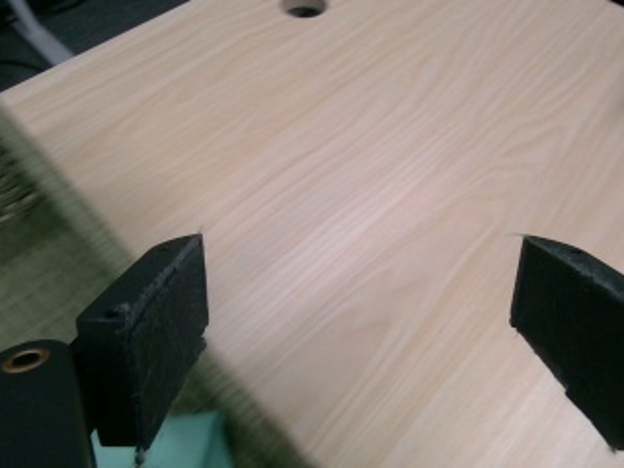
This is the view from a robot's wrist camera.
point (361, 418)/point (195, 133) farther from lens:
Point (195, 133)
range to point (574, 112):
36.3 cm
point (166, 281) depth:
7.9 cm
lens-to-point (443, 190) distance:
31.8 cm
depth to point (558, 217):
30.7 cm
